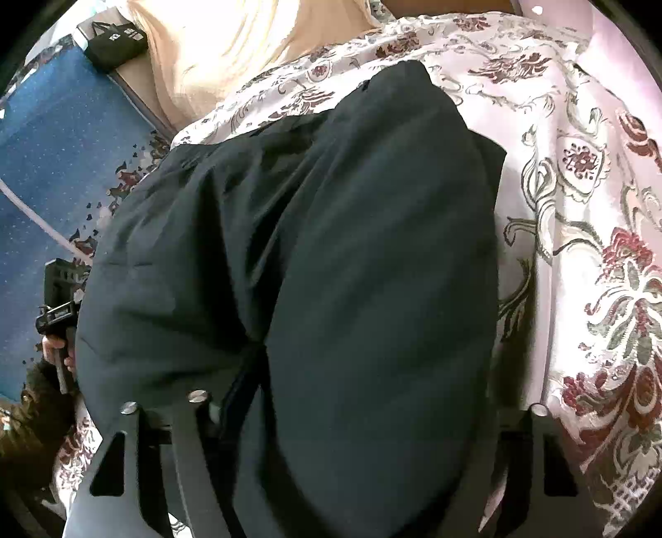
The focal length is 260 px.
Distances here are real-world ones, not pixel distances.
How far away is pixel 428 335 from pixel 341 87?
1.308 ft

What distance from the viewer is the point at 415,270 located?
0.250 feet

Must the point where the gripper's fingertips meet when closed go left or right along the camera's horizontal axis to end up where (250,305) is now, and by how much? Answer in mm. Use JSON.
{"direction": "left", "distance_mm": 36}

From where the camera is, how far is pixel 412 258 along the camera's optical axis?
78 mm

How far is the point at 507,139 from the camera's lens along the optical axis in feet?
0.438

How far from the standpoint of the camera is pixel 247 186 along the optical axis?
119 mm

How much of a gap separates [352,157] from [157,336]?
0.421 feet

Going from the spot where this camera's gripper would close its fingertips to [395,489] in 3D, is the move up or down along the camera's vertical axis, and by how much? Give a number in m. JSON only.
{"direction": "down", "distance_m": 0.020}

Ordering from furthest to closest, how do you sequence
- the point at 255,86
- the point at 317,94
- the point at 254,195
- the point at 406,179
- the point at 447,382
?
1. the point at 255,86
2. the point at 317,94
3. the point at 254,195
4. the point at 406,179
5. the point at 447,382

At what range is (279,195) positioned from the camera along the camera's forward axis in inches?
4.54

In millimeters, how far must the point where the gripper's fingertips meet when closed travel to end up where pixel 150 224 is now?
140

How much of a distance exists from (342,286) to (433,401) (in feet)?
0.153

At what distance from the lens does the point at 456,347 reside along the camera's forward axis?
6.6 cm

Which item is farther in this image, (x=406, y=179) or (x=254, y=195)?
(x=254, y=195)

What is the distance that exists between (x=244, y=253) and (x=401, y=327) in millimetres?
74

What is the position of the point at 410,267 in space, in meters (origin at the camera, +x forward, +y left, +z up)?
(0.077, -0.024, 0.004)

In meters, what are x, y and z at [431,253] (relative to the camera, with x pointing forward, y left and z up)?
(0.076, -0.031, 0.008)

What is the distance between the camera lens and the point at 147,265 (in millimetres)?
117

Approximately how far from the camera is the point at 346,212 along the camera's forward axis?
9.4 cm

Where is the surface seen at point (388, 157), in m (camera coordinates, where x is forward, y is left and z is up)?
(0.094, -0.023, 0.050)

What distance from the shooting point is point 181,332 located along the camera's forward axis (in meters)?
0.105

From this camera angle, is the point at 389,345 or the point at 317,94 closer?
the point at 389,345

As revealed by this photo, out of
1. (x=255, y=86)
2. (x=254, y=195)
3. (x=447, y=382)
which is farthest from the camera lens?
(x=255, y=86)

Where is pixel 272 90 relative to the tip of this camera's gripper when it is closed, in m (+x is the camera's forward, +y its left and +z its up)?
(0.288, 0.128, 0.436)

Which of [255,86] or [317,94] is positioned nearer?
[317,94]

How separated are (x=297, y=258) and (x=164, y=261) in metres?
0.075

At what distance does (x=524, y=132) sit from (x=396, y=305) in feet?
0.593
